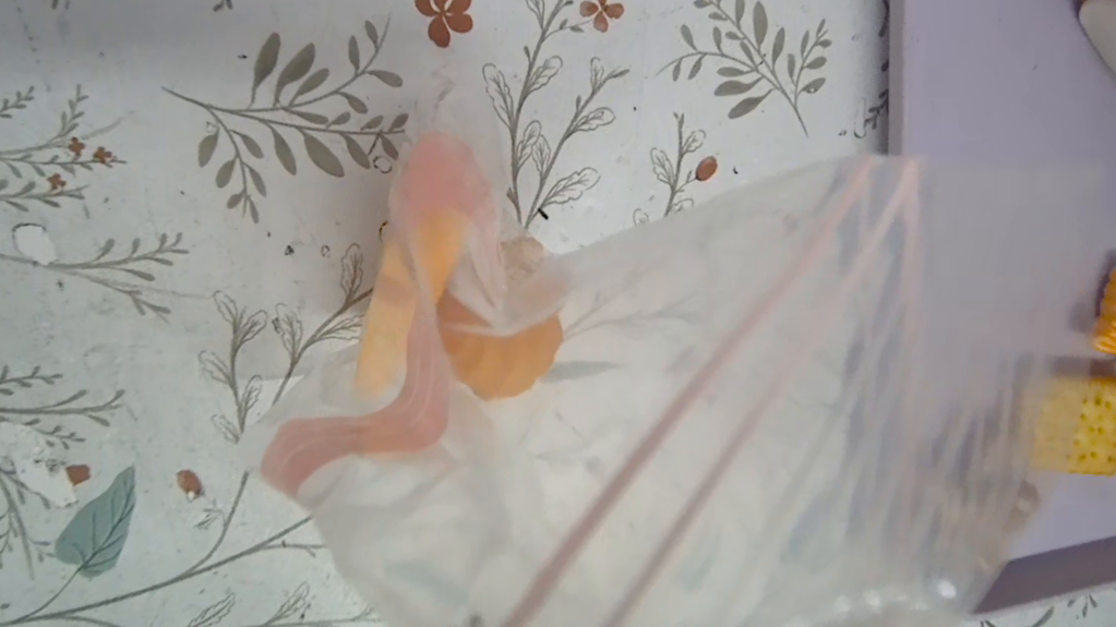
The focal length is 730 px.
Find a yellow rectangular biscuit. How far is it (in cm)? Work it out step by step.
Pixel: (1089, 406)
Edge pixels: (1080, 473), (1091, 377)
Size in the image = sqrt((1091 - 1080)**2 + (473 - 377)**2) = 97 px
Actual size ~ 3.3 cm
Depth = focal length * actual size / size in the image = 730 * 3.3 / 97 = 24.8 cm
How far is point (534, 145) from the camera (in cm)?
21.0
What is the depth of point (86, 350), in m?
0.199
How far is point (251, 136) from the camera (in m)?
0.197
